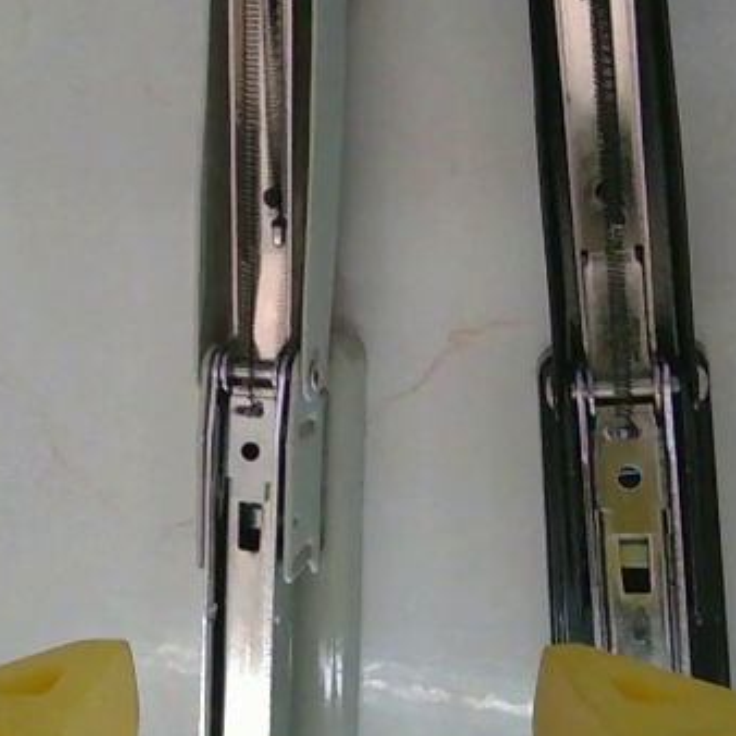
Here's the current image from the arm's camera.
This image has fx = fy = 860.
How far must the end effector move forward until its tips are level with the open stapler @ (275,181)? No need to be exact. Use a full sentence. The forward offset of the open stapler @ (275,181) from the gripper's fingertips along the tool axis is 9 cm.
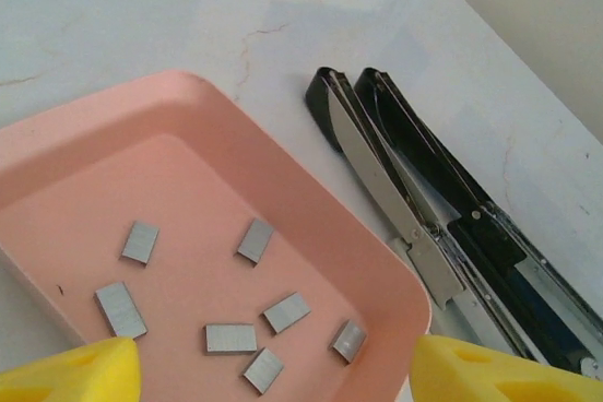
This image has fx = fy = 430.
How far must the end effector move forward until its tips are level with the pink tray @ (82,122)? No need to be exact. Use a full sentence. The forward offset of the pink tray @ (82,122) from the gripper's fingertips along the tool axis is 12 cm.
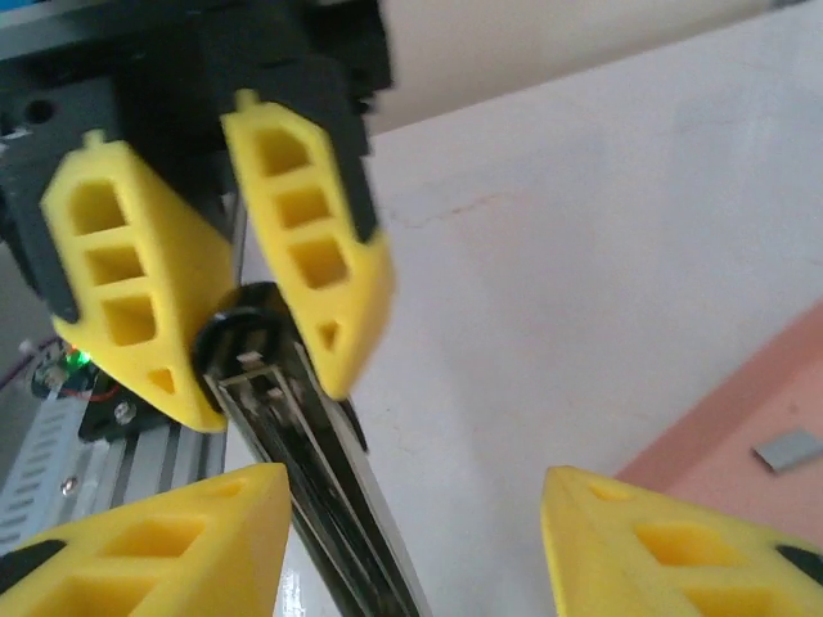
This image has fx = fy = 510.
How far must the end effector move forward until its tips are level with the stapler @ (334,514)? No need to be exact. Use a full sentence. The forward offset of the stapler @ (334,514) from the gripper's fingertips along the tool axis is 2 cm.
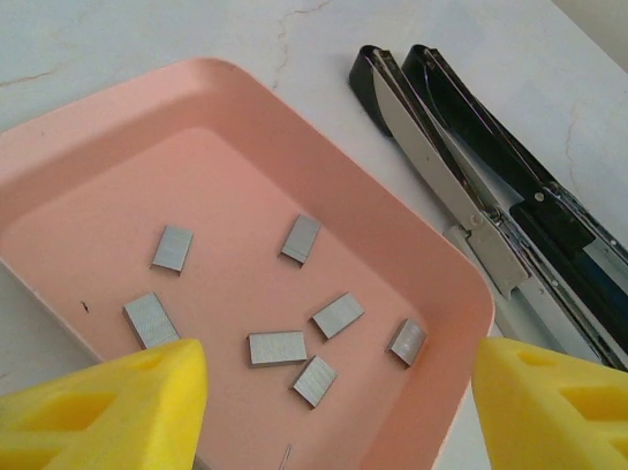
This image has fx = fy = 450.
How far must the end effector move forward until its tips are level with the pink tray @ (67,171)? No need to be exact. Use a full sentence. The forward offset of the pink tray @ (67,171) from the gripper's fingertips along the tool axis is 10 cm.
